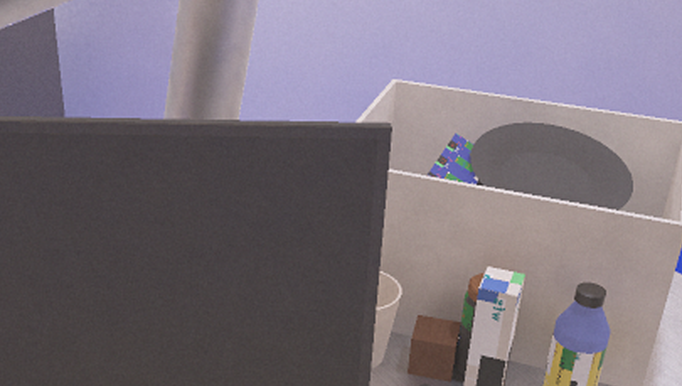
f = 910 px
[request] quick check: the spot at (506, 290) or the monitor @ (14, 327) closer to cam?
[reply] monitor @ (14, 327)
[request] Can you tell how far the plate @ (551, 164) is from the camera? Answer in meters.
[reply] 1.217
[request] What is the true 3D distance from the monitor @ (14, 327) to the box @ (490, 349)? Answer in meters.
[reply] 0.493
